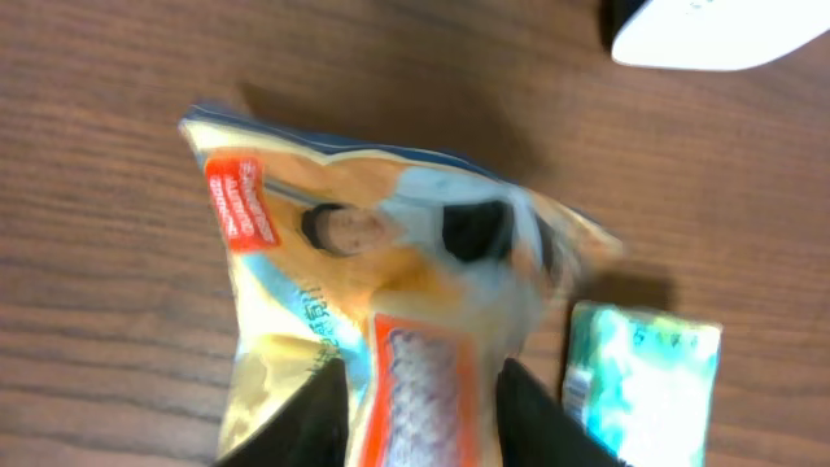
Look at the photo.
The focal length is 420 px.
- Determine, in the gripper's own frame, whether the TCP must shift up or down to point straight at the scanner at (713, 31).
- It's up.
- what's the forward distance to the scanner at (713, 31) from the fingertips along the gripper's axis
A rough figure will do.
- 10 centimeters forward.
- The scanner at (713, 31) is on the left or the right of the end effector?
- My answer: right.
